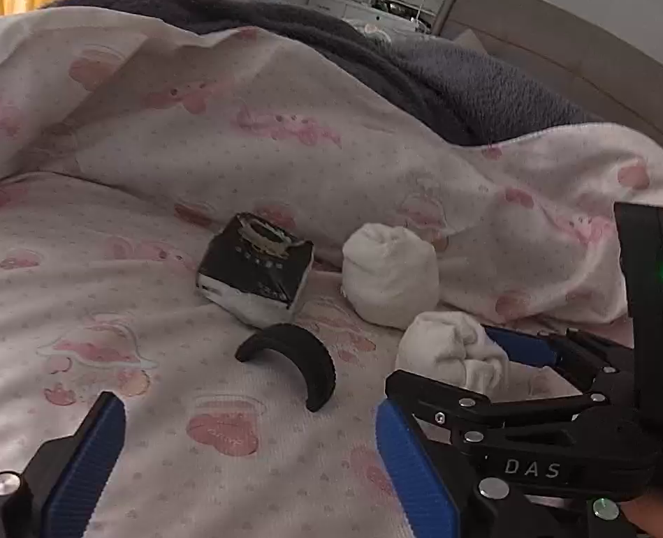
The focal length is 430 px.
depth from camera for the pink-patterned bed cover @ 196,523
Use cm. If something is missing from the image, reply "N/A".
12.9
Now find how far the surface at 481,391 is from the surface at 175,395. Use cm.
14.9
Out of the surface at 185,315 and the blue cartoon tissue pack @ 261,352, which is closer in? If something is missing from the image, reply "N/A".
N/A
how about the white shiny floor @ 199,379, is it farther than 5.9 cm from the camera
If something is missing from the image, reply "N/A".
N/A
